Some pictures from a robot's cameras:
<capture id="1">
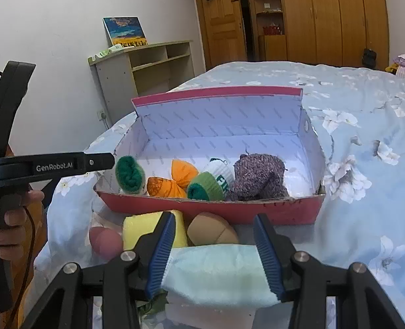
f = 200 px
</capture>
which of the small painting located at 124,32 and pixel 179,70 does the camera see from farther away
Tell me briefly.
Probably pixel 179,70.
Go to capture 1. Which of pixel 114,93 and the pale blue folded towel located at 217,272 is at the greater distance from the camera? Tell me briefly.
Pixel 114,93 lies farther out.
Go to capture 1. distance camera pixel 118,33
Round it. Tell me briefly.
About 1.4 m from the camera.
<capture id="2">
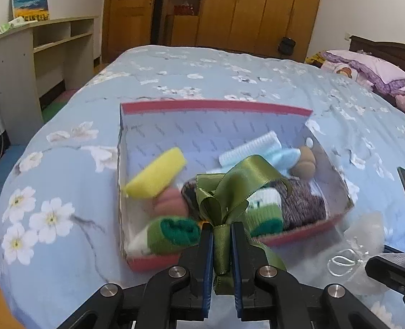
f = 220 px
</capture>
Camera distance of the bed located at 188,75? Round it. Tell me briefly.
0.7 m.
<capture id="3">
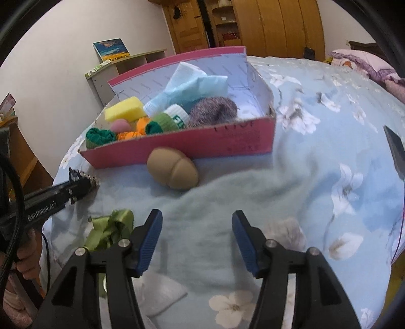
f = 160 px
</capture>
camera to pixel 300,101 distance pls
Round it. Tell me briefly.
0.2 m or so.
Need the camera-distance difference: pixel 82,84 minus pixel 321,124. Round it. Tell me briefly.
Roughly 0.9 m farther from the camera.
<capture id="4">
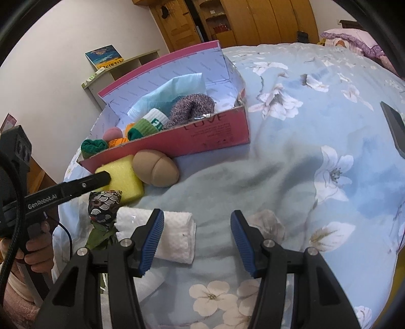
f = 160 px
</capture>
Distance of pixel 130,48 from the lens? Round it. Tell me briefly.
Looks like 1.6 m.
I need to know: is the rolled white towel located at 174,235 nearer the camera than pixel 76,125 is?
yes
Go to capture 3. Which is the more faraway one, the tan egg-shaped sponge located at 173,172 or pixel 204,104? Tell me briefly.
Probably pixel 204,104.
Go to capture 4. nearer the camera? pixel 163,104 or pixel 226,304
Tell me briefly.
Pixel 226,304.
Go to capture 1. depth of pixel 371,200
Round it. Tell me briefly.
The camera is 0.2 m from pixel 371,200.
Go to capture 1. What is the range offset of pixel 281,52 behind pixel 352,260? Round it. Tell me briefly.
Pixel 281,52 is farther by 2.3 m.
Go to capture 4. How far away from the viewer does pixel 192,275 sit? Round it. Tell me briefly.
0.1 m or so.
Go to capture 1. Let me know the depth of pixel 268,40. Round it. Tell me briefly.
2.5 m.
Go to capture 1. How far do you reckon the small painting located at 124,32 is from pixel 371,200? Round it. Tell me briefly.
2.1 m or so.
